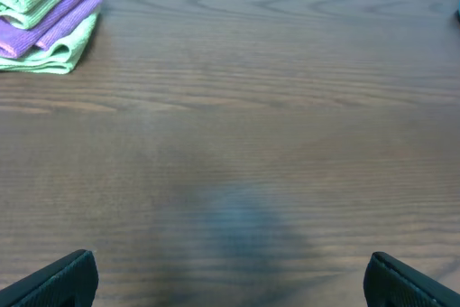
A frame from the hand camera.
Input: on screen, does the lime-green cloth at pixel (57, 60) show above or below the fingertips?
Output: above
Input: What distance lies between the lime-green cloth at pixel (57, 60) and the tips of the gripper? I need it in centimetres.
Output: 31.5
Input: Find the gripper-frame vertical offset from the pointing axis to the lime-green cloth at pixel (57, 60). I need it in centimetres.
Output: 3.5 up
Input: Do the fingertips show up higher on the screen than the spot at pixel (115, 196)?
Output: no
